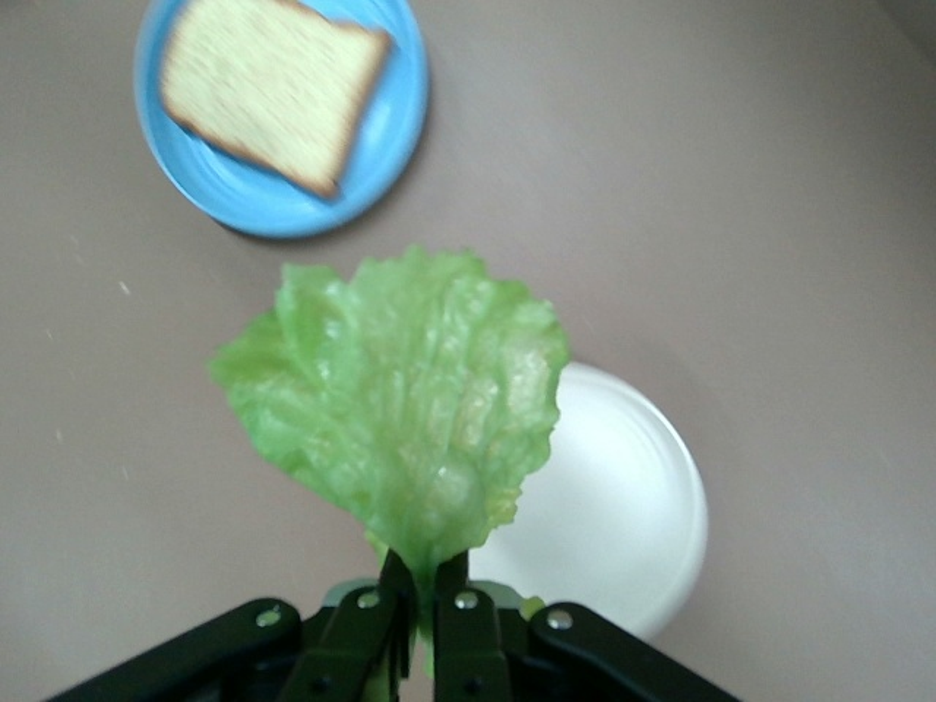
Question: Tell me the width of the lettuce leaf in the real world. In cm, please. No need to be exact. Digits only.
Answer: 8

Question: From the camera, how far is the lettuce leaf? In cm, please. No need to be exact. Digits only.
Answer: 14

